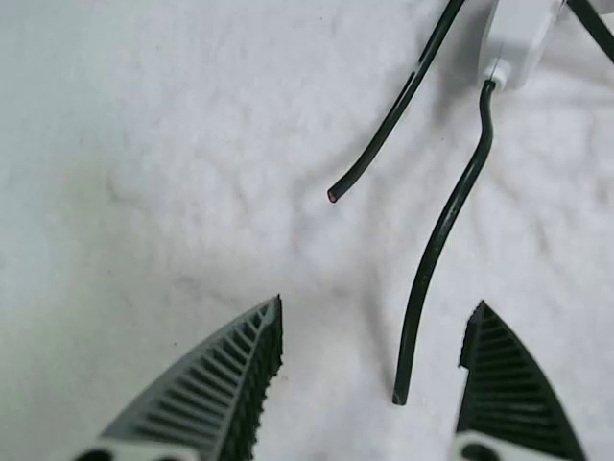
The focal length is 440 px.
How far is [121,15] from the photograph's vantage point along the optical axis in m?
0.18

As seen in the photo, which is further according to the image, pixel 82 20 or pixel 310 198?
pixel 82 20

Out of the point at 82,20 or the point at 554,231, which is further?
the point at 82,20

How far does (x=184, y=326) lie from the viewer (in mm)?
161

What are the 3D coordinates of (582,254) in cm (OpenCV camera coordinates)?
(9.3, 1.0, 14.4)

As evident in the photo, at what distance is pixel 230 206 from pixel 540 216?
0.11 meters

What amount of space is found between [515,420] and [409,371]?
55 mm

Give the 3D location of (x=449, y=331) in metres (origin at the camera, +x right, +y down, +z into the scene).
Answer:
(0.051, 0.036, 0.147)

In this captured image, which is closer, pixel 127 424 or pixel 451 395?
pixel 127 424

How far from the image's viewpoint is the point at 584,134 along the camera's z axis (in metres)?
0.15

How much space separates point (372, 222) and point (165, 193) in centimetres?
8.0

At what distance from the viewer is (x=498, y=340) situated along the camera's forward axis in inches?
4.17

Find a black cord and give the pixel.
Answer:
[398,396]

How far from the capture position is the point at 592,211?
0.14 m

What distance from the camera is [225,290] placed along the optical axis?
0.526 feet

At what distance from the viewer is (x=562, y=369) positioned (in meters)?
0.14

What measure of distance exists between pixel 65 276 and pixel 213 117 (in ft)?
0.28

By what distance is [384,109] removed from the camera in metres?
0.16
